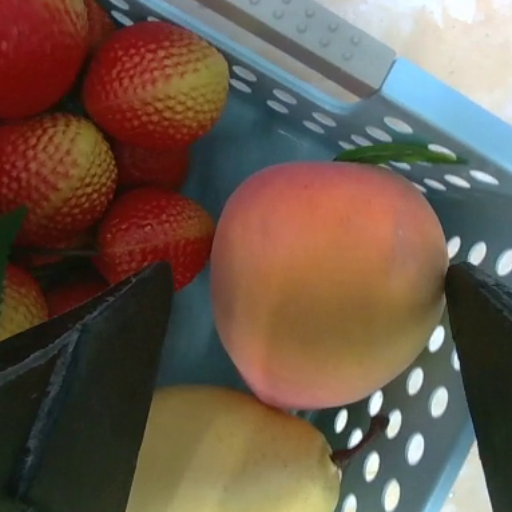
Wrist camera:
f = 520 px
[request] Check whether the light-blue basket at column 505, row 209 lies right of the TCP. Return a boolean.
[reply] true
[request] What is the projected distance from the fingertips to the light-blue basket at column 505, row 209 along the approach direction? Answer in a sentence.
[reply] Along the gripper's pointing direction, the light-blue basket at column 505, row 209 lies ahead of the fingertips by 0.017 m.
